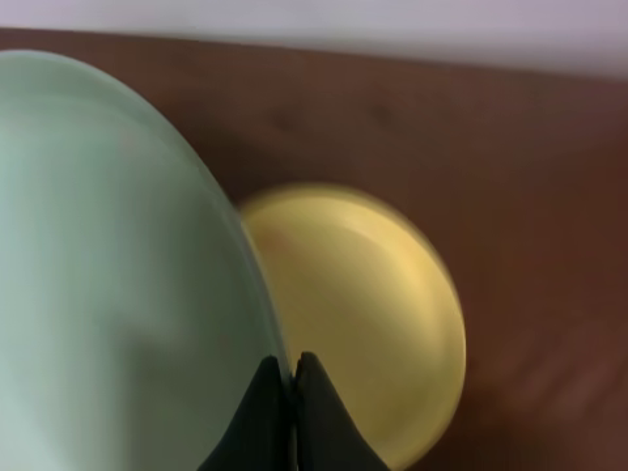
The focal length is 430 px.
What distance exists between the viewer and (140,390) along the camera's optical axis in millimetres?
114

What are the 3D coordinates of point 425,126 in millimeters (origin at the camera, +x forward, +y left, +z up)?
(389, -99, 98)

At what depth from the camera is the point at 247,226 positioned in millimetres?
291

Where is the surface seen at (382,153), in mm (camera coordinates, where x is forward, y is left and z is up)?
(364, -57, 69)

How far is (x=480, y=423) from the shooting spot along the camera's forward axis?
0.958 feet

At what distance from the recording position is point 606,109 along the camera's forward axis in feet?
1.512

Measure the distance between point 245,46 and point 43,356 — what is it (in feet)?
1.079

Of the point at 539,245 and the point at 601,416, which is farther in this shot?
the point at 539,245

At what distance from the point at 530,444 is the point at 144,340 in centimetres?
28.6

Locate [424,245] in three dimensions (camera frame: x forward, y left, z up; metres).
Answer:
(0.313, -0.079, -0.007)

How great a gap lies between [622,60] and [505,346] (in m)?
0.390

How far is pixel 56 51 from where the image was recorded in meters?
0.325

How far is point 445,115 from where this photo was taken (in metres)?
0.400

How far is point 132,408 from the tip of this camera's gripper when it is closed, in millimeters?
49

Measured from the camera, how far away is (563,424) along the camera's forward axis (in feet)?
1.006

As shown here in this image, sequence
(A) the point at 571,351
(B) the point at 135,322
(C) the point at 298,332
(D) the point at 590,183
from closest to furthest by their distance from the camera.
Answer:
(B) the point at 135,322 < (C) the point at 298,332 < (A) the point at 571,351 < (D) the point at 590,183

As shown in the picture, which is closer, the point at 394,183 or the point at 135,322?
the point at 135,322

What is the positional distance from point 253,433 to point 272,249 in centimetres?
23.8

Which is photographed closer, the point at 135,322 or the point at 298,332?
the point at 135,322

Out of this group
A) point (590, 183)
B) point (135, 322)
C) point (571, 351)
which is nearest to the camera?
point (135, 322)

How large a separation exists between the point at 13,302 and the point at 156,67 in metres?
0.277

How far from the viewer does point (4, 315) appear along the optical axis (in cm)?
12.2

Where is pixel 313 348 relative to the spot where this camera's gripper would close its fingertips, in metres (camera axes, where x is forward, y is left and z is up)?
(0.184, -0.007, -0.039)

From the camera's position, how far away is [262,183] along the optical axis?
12.74 inches

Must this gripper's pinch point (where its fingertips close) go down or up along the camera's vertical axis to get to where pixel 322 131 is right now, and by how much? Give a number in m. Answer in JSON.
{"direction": "up", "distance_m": 0.122}

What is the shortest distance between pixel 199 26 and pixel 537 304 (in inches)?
14.12

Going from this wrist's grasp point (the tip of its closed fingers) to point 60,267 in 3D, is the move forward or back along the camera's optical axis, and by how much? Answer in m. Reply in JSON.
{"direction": "forward", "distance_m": 0.021}
